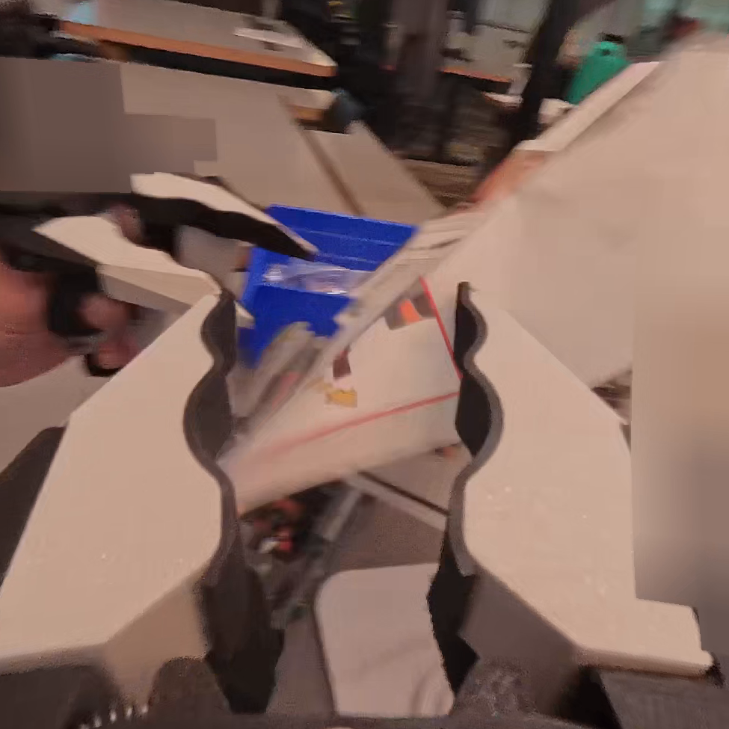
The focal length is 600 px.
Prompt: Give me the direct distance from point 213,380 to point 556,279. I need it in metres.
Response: 0.100

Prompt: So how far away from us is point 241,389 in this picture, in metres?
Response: 0.482

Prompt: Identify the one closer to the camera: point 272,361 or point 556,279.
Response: point 556,279

